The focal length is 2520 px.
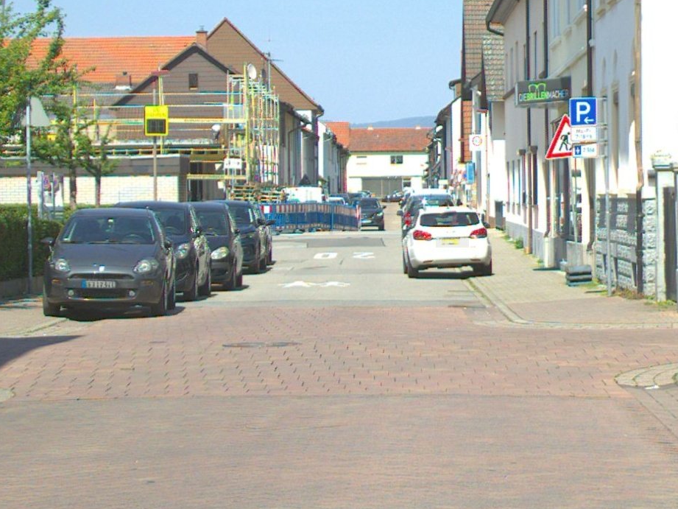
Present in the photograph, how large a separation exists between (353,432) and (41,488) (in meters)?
3.36

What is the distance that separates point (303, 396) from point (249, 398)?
42cm

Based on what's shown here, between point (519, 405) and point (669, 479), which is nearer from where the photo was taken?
point (669, 479)

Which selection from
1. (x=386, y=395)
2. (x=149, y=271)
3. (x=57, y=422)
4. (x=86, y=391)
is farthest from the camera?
(x=149, y=271)

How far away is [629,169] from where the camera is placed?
4144cm

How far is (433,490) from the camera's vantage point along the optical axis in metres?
13.3

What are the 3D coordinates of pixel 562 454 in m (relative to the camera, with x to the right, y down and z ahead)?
(1.34, 1.19, 15.13)

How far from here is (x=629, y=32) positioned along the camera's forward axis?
137ft

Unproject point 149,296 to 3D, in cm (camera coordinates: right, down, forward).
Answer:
(-258, 56, 3444)

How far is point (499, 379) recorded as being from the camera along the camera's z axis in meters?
21.4

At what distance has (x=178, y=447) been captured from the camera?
626 inches

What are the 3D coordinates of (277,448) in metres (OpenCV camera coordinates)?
(-0.37, 1.19, 15.62)

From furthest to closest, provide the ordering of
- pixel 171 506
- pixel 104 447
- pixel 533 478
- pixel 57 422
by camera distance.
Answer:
pixel 57 422, pixel 104 447, pixel 533 478, pixel 171 506

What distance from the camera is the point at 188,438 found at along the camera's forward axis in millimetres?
16372

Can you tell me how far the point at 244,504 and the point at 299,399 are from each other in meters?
6.69

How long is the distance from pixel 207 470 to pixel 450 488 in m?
1.62

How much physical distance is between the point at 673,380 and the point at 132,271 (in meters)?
14.0

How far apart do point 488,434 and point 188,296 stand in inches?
734

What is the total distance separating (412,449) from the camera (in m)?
15.5

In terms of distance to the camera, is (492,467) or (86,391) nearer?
(492,467)

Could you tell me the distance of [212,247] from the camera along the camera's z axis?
134ft

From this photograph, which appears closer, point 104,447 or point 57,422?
point 104,447

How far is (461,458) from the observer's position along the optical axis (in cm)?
1489
